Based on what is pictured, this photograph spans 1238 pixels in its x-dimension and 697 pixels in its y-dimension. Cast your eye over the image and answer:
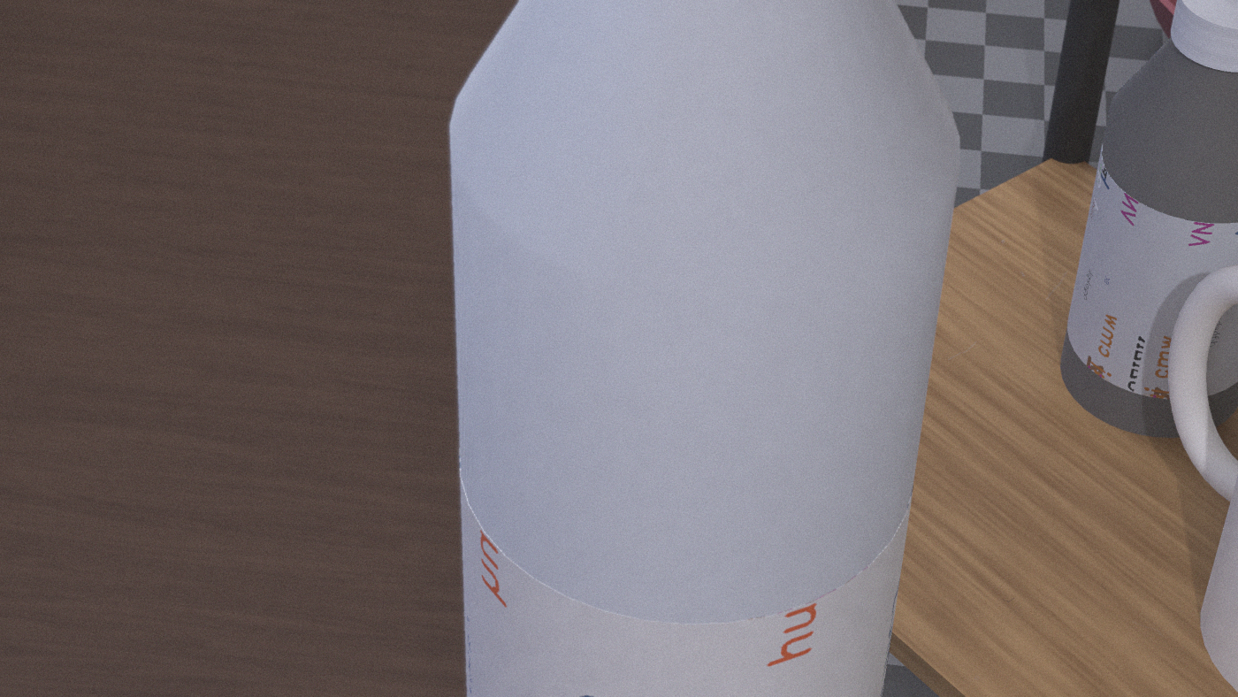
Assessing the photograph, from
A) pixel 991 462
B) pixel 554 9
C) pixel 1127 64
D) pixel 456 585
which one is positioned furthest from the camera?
pixel 456 585

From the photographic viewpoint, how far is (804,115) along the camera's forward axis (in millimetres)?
373

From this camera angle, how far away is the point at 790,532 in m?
0.42

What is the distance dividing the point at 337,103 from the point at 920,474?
5.453ft

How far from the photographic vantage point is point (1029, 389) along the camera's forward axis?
696 millimetres

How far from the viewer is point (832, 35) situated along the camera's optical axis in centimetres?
37.4

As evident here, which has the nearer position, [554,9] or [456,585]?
[554,9]

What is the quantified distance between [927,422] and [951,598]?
2.69 inches

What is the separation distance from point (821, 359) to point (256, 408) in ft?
5.23

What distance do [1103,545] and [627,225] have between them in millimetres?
312

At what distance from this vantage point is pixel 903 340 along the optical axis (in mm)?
405

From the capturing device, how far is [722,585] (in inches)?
16.63

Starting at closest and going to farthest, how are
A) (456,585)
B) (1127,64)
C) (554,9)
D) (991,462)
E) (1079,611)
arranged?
(554,9), (1079,611), (991,462), (1127,64), (456,585)

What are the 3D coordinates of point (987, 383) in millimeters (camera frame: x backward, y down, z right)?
(-698, 10, 108)

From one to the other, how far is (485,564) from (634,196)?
0.337ft

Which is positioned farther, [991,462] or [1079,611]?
[991,462]

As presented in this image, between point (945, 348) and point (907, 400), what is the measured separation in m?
0.29

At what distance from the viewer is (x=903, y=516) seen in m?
0.45

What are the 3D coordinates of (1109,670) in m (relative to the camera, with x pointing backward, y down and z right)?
(-0.616, 0.083, 0.127)

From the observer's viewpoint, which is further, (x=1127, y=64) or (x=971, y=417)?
(x=1127, y=64)

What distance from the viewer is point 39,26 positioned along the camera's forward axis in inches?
92.75

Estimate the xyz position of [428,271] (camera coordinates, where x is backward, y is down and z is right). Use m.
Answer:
(-2.086, -0.067, -0.167)

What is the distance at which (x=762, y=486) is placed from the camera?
40.8 cm
